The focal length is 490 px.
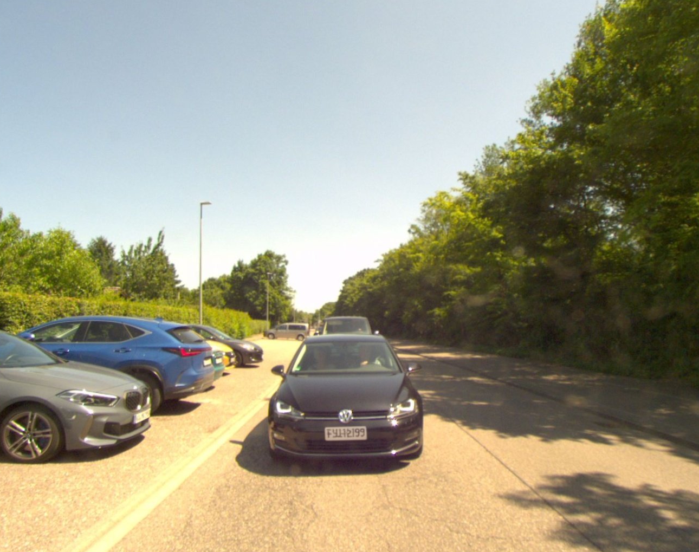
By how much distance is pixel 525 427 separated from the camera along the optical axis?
818 cm

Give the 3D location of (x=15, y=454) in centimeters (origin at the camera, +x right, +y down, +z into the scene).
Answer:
(-348, 187, 499)

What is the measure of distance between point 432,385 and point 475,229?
63.3 ft

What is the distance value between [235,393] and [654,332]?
1458 cm

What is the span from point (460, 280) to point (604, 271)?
20.9m

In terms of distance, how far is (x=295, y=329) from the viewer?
50.3 meters

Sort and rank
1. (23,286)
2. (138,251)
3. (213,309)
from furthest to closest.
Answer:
(213,309), (138,251), (23,286)

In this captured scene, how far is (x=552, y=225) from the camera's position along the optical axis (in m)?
20.5

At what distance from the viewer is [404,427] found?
5.14m

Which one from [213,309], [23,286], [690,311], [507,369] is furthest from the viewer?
[213,309]

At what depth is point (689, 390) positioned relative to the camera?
12768mm

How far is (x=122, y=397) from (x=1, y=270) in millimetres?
11195

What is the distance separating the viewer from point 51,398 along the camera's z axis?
5.17 metres

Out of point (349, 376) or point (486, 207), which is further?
point (486, 207)

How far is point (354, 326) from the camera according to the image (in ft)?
57.2

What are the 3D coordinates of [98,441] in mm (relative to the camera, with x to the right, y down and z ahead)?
(-2730, 1817, 5220)

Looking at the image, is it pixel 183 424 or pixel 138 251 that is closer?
pixel 183 424

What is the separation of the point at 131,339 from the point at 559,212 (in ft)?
57.4

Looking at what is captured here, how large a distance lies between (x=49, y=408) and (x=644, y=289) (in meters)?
19.9

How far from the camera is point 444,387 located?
44.4 feet

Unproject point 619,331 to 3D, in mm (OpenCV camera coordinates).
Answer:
(9888, 2107, 17902)

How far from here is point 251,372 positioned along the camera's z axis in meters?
16.6

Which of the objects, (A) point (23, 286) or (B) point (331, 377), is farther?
(A) point (23, 286)
